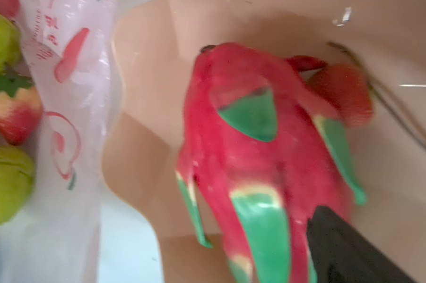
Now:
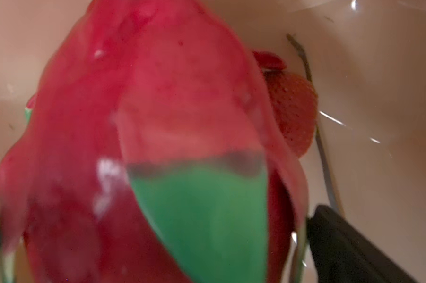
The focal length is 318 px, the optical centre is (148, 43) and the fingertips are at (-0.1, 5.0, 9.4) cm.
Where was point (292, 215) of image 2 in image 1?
[310, 119]
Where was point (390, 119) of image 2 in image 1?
out of view
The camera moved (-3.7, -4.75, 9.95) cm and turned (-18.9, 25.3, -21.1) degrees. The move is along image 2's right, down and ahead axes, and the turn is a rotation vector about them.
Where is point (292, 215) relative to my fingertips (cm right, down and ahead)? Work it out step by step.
Match in image 1: (310, 119)
Lens distortion: small
With the camera's turn undone = (310, 119) rotated by (18.9, -25.3, 21.1) degrees = (142, 33)
Shift in y = 33 - 215 = -182 px
Pixels from centre = 33 - 43 = -10 px
Depth = (focal length * move down - pixels from centre * move ahead) / shift = (318 * (-4.75) - (-10) * 9.95) / (-182) = (-1510.5 - (-99.5)) / (-182) = -1411 / (-182) = 7.8 cm
Right of the camera: about 3.5 cm
Down from the camera: about 3.9 cm
Offset = (right, down, depth) - fingertips = (3.5, 3.9, 7.8) - (-0.1, 5.0, 9.4) = (3.6, -1.1, -1.6) cm
Is that point where the fingertips would close? maybe
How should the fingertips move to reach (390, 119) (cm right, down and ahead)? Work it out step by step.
Match in image 1: out of view, so can't triangulate
Estimated depth: about 13.9 cm
Right of the camera: about 10.5 cm
Down from the camera: about 3.1 cm
Offset = (right, down, depth) - fingertips = (10.5, 3.1, 13.9) - (-0.1, 5.0, 9.4) = (10.6, -1.9, 4.5) cm
Is that point where the fingertips would close? no
